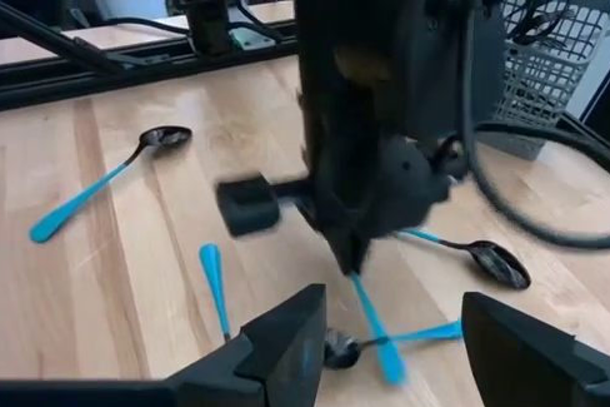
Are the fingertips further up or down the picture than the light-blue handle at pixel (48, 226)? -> down
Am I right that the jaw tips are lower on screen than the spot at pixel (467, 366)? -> no
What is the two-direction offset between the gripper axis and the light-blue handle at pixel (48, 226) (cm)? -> left: 30.7 and down: 7.6
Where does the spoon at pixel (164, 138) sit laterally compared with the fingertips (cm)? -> left: 23.6
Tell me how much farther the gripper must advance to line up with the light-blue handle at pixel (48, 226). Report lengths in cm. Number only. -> 26.1
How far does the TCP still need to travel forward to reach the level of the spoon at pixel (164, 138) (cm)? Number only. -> 37.2
